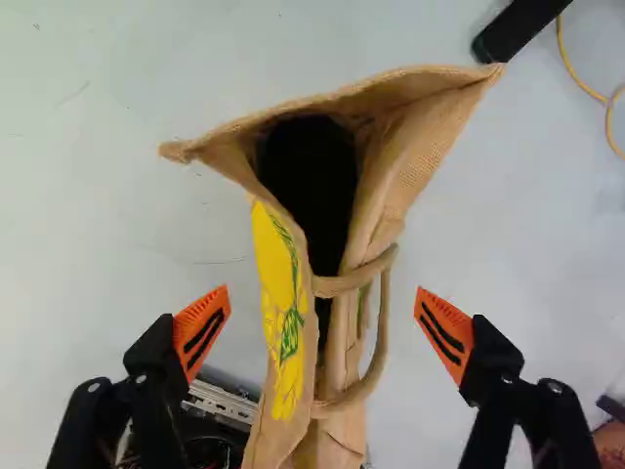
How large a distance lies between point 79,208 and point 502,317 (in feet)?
2.955

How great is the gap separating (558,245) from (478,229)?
0.615ft

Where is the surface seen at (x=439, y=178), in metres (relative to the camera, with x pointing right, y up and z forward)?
(0.219, 0.122, 0.437)

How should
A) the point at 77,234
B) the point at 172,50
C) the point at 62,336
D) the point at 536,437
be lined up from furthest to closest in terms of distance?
the point at 62,336 > the point at 77,234 > the point at 172,50 > the point at 536,437

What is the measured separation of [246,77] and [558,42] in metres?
0.535

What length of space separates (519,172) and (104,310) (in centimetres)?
89.2

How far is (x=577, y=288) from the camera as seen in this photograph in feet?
1.695

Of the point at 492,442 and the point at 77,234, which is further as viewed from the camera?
the point at 77,234

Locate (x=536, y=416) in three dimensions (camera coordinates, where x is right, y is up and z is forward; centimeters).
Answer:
(9.3, -7.5, 9.8)

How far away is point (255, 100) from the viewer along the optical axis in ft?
1.284

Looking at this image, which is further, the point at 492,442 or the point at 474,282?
the point at 474,282

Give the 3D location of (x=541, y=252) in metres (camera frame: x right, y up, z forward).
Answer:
(0.460, -0.018, 0.487)

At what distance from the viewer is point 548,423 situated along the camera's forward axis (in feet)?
0.293

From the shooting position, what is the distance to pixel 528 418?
101 millimetres

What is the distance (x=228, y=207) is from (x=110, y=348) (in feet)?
1.479

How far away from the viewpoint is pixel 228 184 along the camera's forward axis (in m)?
0.427

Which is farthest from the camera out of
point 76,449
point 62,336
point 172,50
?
point 62,336

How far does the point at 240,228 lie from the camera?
1.482 ft

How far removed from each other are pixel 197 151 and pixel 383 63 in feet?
1.264

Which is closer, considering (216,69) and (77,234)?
(216,69)

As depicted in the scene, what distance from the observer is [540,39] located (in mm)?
379

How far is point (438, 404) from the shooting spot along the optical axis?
0.596 meters

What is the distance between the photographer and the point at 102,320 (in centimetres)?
50.7
